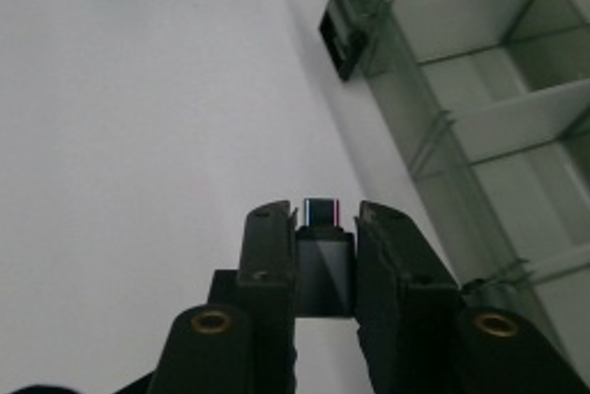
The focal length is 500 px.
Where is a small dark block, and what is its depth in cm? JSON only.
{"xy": [321, 263], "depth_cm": 8.8}
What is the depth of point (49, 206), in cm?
18.0
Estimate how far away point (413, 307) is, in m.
0.07
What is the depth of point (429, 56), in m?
0.20
